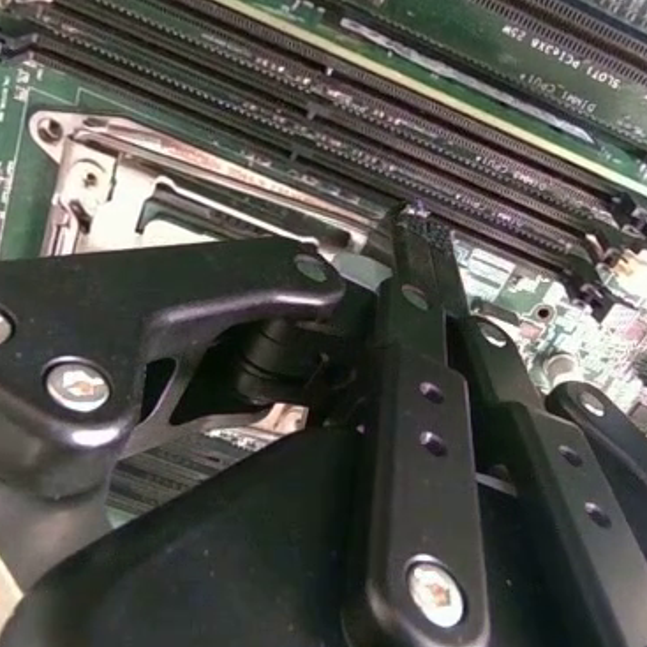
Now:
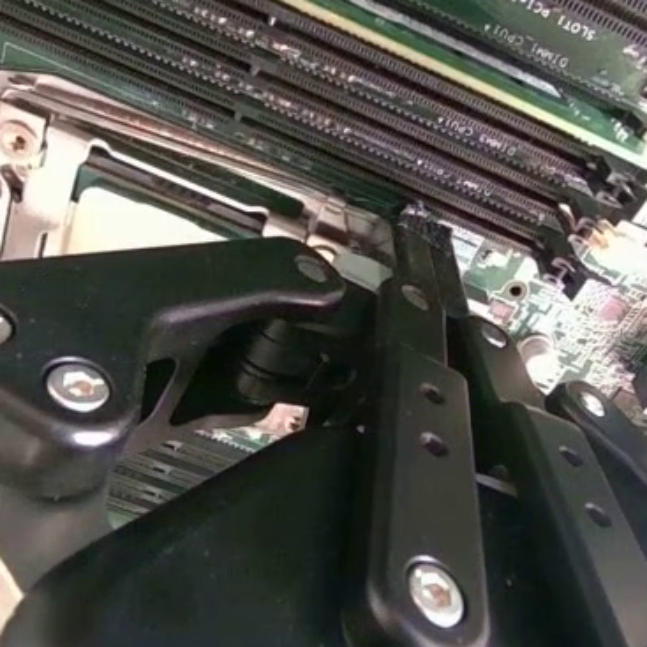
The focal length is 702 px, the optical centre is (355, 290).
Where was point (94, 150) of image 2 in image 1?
[159, 187]
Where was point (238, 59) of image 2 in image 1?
[296, 104]
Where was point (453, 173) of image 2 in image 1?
[489, 206]
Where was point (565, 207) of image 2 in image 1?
[591, 237]
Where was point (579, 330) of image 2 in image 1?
[601, 349]
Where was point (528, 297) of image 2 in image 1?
[554, 319]
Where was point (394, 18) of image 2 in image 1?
[444, 73]
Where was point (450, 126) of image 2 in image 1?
[487, 164]
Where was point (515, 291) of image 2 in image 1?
[543, 314]
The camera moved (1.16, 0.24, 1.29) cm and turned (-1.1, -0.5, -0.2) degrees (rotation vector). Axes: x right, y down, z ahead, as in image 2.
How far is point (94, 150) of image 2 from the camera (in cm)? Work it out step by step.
In image 1: (159, 187)
Lens distortion: small
Without the rotation = (159, 187) rotated by (1.1, 0.5, 0.2) degrees = (165, 173)
Disparity in x = 165 − 94 = 71 px
Pixels from centre = 165 − 355 = -190 px
Depth = (focal length × move right − pixels from centre × move ahead) ÷ disparity = (702 × 1.16 − (-190) × 1.29) ÷ 71 = (814.32 − (-245.1)) ÷ 71 = 1059.42 ÷ 71 = 14.9 cm
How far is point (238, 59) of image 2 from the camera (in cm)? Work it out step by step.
In image 1: (296, 104)
Lens distortion: small
Without the rotation = (296, 104) rotated by (1.1, 0.5, 0.2) degrees = (303, 89)
Disparity in x = 303 − 238 = 65 px
Pixels from centre = 303 − 355 = -52 px
Depth = (focal length × move right − pixels from centre × move ahead) ÷ disparity = (702 × 1.16 − (-52) × 1.29) ÷ 65 = (814.32 − (-67.08)) ÷ 65 = 881.4 ÷ 65 = 13.6 cm
